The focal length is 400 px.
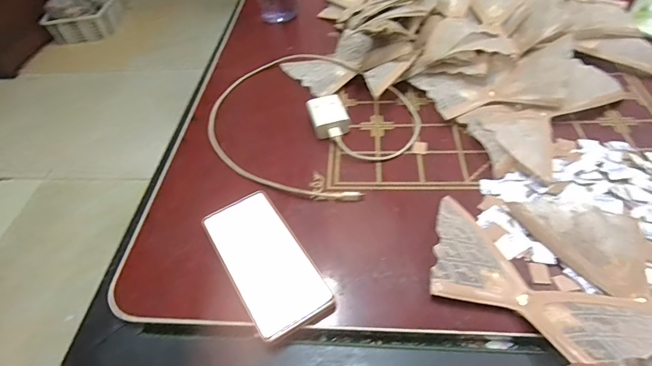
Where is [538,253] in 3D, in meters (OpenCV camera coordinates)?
(0.214, 0.071, 0.400)

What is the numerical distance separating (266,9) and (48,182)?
55.20 inches

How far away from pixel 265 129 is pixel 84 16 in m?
2.354

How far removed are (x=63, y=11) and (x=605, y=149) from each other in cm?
271.7

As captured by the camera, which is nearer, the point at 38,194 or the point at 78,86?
the point at 38,194

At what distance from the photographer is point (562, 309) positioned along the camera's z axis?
35.0cm

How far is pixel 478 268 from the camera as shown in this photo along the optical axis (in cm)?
38.4

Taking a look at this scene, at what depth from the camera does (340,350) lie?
14.30 inches

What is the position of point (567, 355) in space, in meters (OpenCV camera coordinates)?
(0.197, 0.141, 0.324)

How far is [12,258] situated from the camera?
1.448m

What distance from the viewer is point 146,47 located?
240.4 cm

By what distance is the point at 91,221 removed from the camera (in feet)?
5.457

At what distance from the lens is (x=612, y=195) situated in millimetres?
412

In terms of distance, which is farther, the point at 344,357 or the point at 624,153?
the point at 624,153

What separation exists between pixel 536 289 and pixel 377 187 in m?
0.196

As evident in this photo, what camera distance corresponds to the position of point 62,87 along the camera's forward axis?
2.105m

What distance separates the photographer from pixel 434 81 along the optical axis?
1.856 ft

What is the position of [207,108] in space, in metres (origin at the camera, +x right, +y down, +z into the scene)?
(-0.181, -0.115, 0.608)

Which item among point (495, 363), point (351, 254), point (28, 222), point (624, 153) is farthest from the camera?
point (28, 222)

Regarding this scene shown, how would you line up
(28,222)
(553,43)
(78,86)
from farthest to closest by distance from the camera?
(78,86), (28,222), (553,43)

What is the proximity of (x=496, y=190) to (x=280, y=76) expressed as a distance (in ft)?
1.197

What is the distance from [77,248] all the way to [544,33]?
1.730 m
